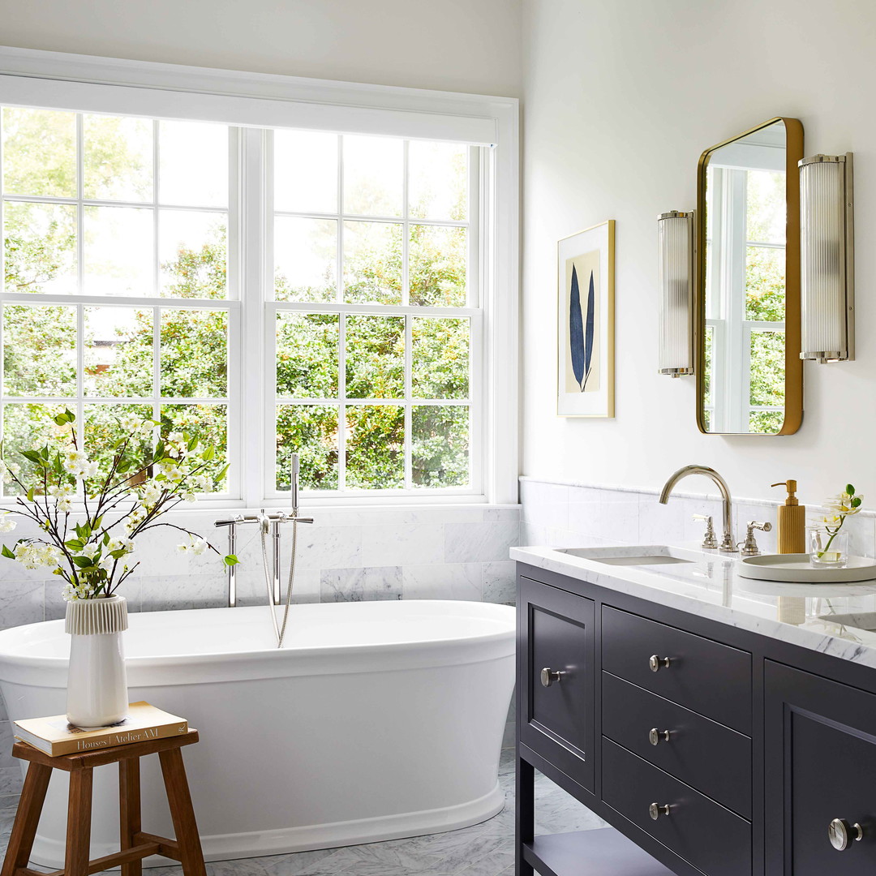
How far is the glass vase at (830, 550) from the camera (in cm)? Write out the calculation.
Opposite edges: (809, 545), (848, 545)
True size ≈ 8.8 cm
Size in the image = 848 - 809 = 39 px
Focal length ≈ 890 px
Depth = focal length · true size / size in the image = 890 · 8.8 / 39 = 200.8 cm
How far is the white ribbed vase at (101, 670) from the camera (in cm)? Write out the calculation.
Opposite edges: (95, 598), (97, 728)
True size ≈ 35.4 cm
Size in the image = √((97 - 95)² + (728 - 598)²) = 130 px
Depth = focal length · true size / size in the image = 890 · 35.4 / 130 = 242.4 cm
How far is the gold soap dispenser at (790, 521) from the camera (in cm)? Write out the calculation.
Opposite edges: (787, 480), (793, 553)
True size ≈ 17.0 cm
Size in the image = √((793 - 787)² + (553 - 480)²) = 73 px
Depth = focal length · true size / size in the image = 890 · 17.0 / 73 = 207.3 cm
